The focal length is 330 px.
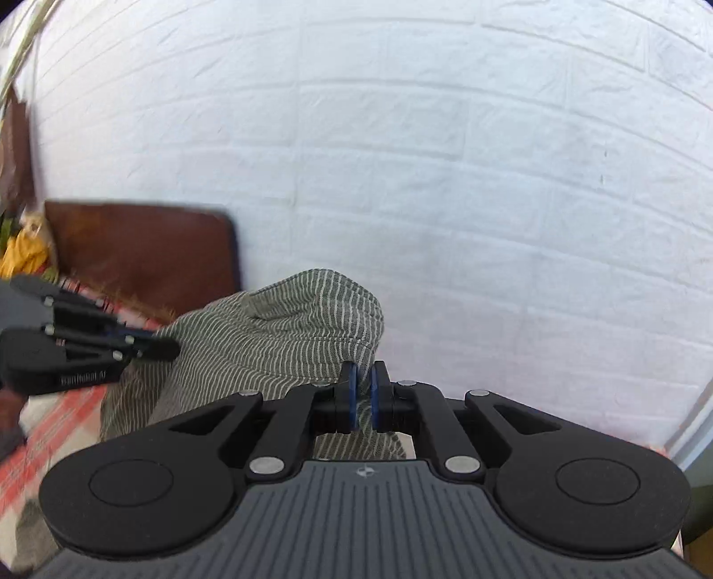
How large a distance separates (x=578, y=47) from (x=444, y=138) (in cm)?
16.9

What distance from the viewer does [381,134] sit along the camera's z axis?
0.992 ft

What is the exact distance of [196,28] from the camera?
304mm

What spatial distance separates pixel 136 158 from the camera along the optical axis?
434 millimetres

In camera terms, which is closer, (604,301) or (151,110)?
(604,301)

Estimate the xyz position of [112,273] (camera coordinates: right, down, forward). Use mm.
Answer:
(-531, -43, 577)

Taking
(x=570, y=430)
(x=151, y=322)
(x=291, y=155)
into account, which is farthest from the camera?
(x=151, y=322)

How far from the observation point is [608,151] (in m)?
0.223

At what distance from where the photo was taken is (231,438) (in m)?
0.066

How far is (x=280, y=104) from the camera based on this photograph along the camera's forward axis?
0.323 m

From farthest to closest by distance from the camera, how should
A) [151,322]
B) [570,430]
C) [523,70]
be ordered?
[151,322] → [523,70] → [570,430]

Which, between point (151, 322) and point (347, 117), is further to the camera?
point (151, 322)

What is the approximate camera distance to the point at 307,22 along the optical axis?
0.267m

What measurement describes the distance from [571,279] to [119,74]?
2.415 feet

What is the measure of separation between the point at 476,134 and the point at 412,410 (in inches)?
10.63

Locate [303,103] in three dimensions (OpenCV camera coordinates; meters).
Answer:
(-0.060, -0.203, 0.314)

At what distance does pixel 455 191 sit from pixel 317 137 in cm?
15.5

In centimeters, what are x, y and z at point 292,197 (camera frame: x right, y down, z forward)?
(-7.6, -11.0, 37.0)

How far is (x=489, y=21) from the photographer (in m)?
0.212

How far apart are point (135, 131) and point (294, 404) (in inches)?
22.22

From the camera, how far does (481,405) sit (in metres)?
0.079

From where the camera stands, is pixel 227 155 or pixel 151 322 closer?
pixel 227 155

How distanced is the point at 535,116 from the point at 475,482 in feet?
0.990
